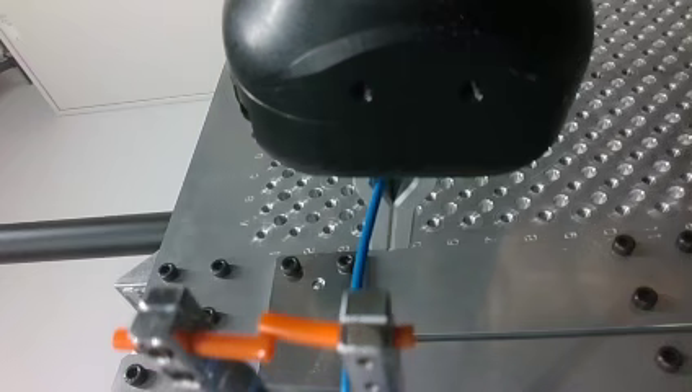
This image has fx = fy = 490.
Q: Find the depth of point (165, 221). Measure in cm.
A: 35.5
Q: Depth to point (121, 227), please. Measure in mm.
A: 355
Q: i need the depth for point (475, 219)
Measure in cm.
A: 27.8
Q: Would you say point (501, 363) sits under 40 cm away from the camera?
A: Yes.
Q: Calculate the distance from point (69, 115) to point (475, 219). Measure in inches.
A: 70.1
